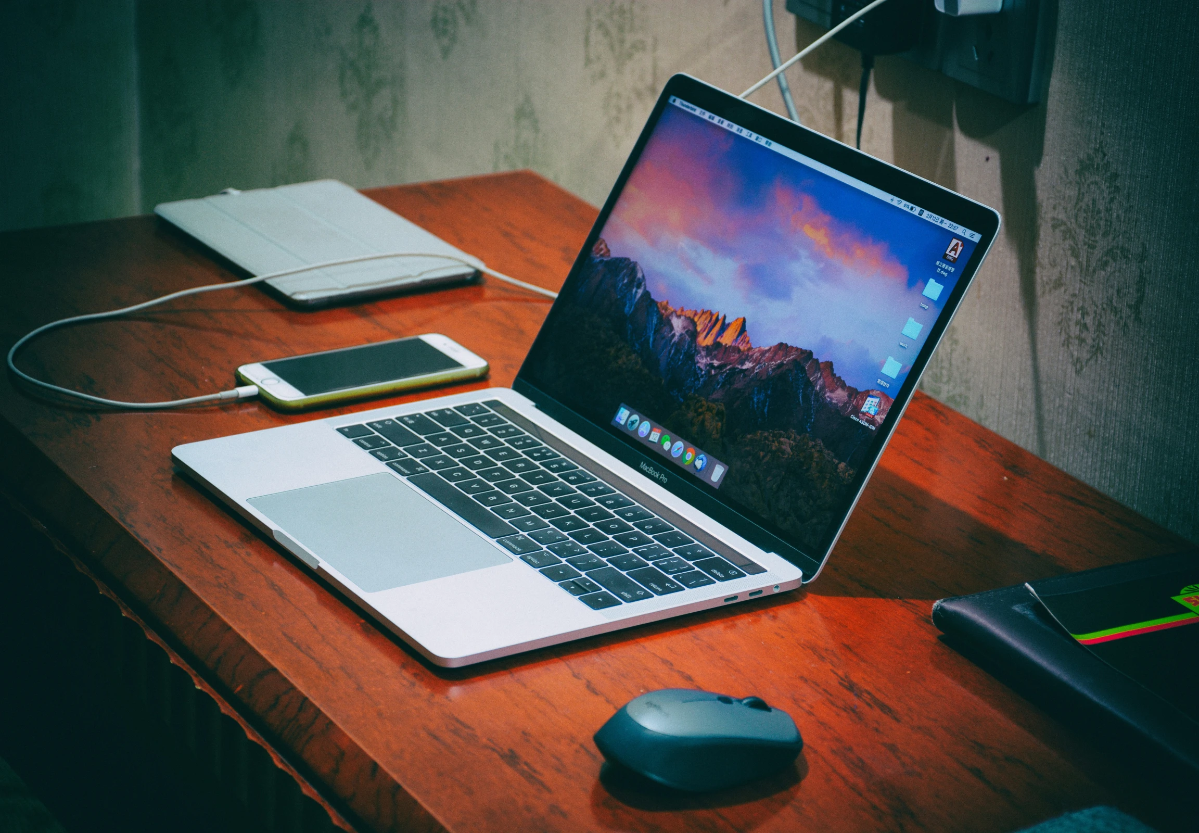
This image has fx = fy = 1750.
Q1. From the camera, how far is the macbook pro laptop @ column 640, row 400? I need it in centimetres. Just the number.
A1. 95

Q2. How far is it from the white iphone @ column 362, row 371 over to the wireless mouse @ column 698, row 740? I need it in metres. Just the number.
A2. 0.37

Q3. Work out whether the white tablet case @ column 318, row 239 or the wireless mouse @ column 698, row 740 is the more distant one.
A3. white tablet case

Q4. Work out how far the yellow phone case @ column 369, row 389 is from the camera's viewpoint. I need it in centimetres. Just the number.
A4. 99

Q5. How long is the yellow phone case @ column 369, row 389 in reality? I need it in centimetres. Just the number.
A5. 14

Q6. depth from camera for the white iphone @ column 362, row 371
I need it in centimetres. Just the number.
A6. 100

